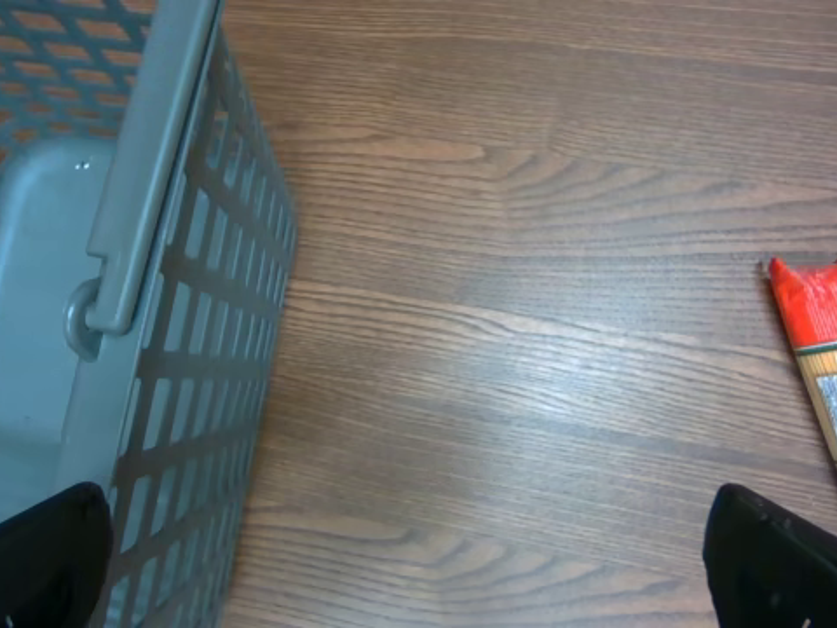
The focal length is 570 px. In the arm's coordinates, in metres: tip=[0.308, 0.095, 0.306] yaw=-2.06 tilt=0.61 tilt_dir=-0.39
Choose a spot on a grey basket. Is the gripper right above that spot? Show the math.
Grey basket: pixel (68, 224)
Going straight down, the gripper lands at: (429, 429)
Error right in the image: about -0.282 m
Error up in the image: about 0.156 m
Image right, in the arm's axes = (cos(yaw), sin(yaw)) = (cos(-2.06), sin(-2.06)) = (-0.470, -0.883)
Image up, in the arm's axes = (-sin(yaw), cos(yaw)) = (0.883, -0.470)
Move = error right * image right + error up * image up = -0.282 * (-0.470, -0.883) + 0.156 * (0.883, -0.470) = (0.270, 0.176) m
New position = tip + move = (0.308, 0.095) + (0.270, 0.176) = (0.578, 0.271) m
Length of the move = sqrt(0.270^2 + 0.176^2) = 0.322 m
Lined up (within 0.02 m)? 0.322 >= 0.02, so no
